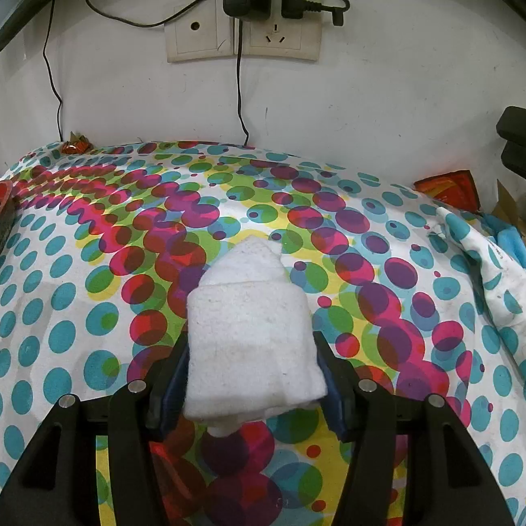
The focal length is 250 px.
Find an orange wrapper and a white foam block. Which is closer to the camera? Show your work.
Orange wrapper: pixel (75, 146), depth ~ 31.0 cm
White foam block: pixel (250, 336), depth ~ 8.5 cm
Comparison: 8.5 < 31.0
Closer: white foam block
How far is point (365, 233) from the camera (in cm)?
18.0
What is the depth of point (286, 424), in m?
0.100
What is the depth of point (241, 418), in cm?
7.8
